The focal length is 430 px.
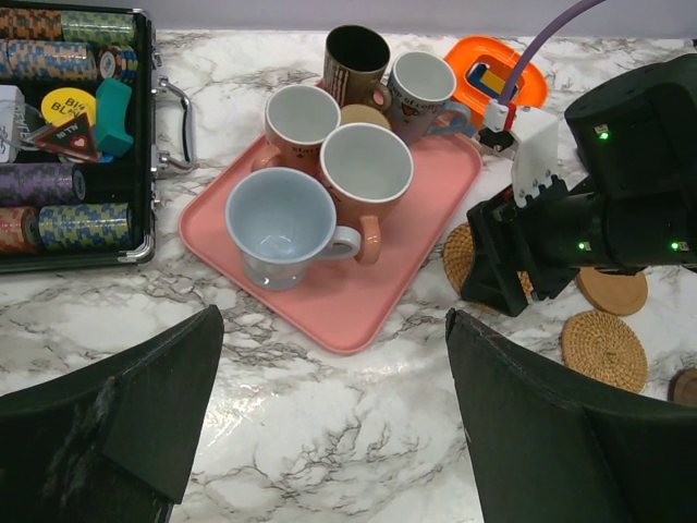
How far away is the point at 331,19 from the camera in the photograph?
55.1 cm

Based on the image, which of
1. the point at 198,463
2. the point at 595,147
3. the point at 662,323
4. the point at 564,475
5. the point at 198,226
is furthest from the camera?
the point at 662,323

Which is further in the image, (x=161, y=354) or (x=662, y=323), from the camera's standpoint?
(x=662, y=323)

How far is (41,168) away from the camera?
0.36m

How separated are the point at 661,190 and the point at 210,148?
40.3cm

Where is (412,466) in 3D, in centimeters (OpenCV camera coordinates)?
(5.4, 17.6, 37.4)

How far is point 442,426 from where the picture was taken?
0.39 metres

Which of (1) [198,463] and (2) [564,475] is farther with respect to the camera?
(1) [198,463]

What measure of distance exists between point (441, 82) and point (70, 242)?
1.267 feet

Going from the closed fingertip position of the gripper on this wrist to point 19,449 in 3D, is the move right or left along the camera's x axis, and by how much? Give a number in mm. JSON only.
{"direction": "left", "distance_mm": 41}

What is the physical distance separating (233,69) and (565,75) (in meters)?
0.47

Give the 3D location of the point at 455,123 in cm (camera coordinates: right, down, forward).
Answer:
(11.5, -15.7, 46.8)

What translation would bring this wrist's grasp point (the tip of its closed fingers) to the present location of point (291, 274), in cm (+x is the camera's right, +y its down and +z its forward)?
(-4.5, -1.3, 21.3)

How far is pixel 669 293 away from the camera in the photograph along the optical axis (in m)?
0.51

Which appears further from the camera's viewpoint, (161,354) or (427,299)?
(427,299)

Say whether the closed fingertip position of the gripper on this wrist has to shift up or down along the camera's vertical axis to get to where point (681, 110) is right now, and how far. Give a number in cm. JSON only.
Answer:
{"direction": "up", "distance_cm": 10.0}

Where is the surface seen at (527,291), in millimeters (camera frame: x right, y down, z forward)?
(155, 22, 375)

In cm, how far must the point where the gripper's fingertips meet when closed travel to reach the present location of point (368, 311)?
27.3

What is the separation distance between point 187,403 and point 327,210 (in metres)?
0.25

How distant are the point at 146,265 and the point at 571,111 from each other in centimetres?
36.8

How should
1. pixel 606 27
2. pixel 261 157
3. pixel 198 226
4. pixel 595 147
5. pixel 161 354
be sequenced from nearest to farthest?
pixel 161 354
pixel 595 147
pixel 261 157
pixel 198 226
pixel 606 27

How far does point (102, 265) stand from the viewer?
372 millimetres

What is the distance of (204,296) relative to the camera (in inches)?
15.60

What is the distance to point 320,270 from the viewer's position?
425 millimetres

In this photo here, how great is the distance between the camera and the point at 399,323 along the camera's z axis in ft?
1.39

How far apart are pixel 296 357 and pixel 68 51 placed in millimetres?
374

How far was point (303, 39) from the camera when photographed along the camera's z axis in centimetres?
54.7
